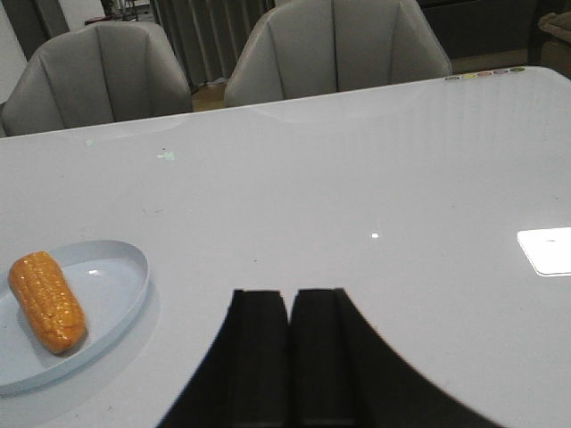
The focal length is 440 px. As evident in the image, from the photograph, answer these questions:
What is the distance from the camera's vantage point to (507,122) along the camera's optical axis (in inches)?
23.97

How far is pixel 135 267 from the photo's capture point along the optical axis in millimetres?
453

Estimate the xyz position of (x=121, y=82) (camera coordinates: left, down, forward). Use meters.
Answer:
(0.433, -0.327, 1.192)

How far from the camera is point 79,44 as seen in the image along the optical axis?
3.870 ft

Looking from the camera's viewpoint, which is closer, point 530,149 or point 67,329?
point 67,329

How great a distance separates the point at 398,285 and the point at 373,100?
485 millimetres

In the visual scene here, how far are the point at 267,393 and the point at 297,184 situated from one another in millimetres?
481

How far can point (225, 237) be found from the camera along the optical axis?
0.476 m

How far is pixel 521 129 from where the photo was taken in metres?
0.583

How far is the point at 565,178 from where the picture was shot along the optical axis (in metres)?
0.469

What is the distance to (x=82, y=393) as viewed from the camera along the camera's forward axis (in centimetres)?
32.9

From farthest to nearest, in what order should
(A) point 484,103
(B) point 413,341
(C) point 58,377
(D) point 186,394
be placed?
(A) point 484,103 > (C) point 58,377 > (B) point 413,341 > (D) point 186,394

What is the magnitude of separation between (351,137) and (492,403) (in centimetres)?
44.0

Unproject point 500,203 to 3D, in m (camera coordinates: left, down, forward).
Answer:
(-0.221, 0.000, 0.448)

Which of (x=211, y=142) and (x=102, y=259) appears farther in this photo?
(x=211, y=142)

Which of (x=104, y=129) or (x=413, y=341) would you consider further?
(x=104, y=129)

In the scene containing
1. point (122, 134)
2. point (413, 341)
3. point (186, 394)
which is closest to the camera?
point (186, 394)

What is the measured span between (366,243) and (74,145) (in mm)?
626

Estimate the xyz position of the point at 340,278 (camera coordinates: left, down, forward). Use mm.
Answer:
(-51, 67, 390)

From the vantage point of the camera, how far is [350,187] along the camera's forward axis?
0.525 metres

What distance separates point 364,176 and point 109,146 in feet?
1.568

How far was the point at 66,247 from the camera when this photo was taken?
0.479m

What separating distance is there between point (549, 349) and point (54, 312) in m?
0.368
